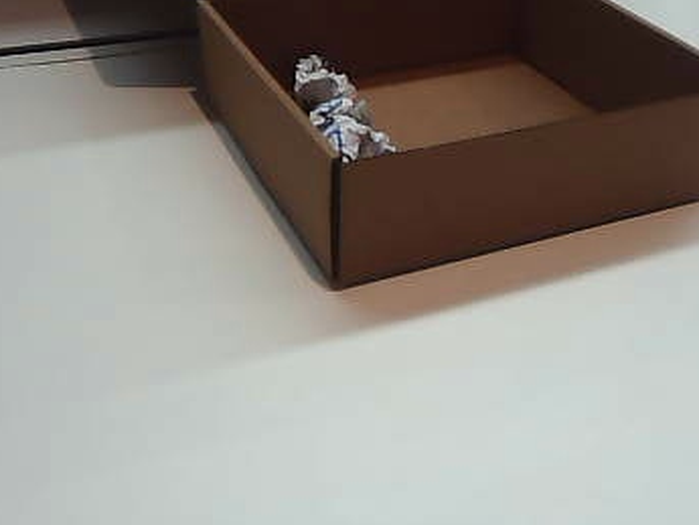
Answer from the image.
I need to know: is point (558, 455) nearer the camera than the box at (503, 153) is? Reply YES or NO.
YES
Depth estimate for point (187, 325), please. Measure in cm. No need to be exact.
37 cm
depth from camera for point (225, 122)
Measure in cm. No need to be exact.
49 cm
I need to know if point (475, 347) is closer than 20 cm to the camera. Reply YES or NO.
NO
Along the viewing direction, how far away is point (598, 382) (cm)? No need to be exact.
34 cm
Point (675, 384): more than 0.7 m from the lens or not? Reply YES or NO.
NO
